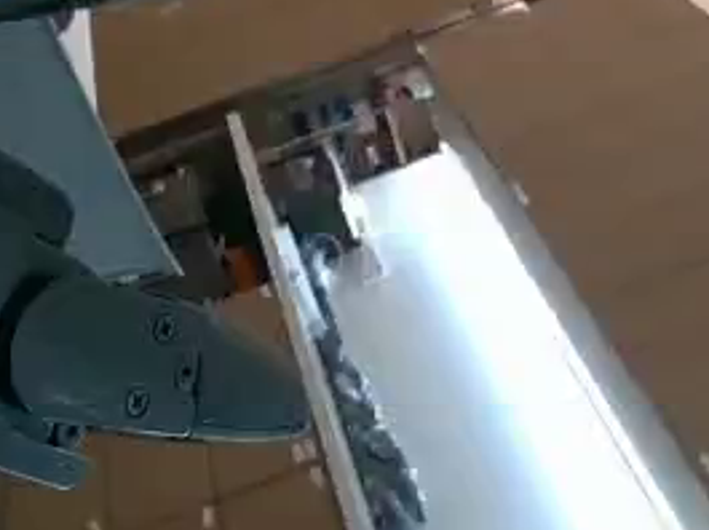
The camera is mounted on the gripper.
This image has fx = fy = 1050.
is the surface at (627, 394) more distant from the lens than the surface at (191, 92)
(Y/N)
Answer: N.
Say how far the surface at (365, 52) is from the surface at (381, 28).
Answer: 0.4 feet.
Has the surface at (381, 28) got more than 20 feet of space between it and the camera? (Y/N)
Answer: N.
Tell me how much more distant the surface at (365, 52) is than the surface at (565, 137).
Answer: 1.8 feet.
